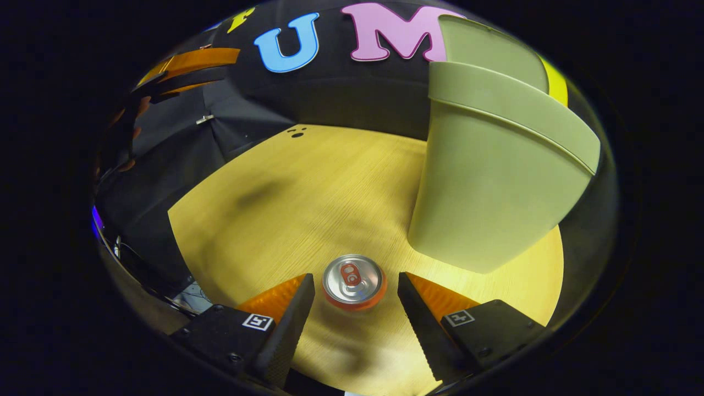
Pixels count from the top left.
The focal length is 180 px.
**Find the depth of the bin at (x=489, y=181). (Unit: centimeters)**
11.2 centimetres.

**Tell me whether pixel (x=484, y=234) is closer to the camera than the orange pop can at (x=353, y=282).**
No.

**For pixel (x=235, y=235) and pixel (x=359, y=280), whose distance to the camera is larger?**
Pixel (x=235, y=235).

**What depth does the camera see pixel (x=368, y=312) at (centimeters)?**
19.2 centimetres.

